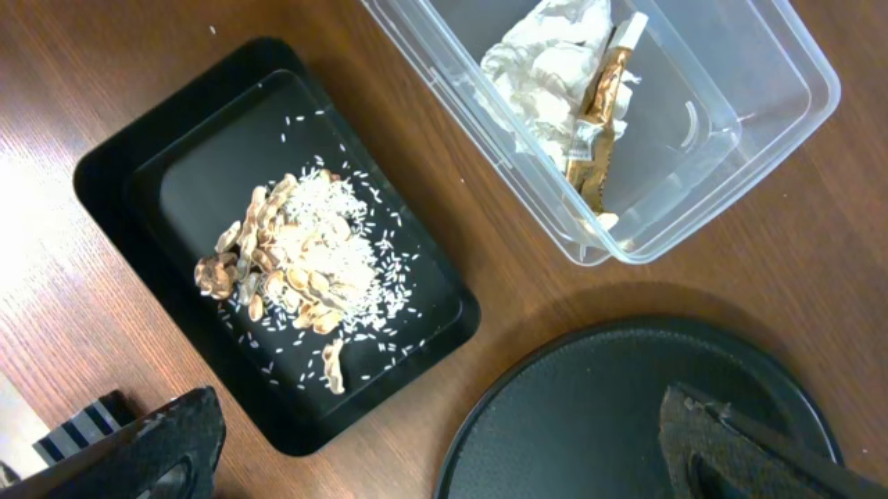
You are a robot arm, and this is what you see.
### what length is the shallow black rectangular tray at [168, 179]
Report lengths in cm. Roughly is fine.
28

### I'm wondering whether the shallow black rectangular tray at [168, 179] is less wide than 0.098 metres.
No

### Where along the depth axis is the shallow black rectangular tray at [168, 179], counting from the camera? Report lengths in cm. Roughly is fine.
36

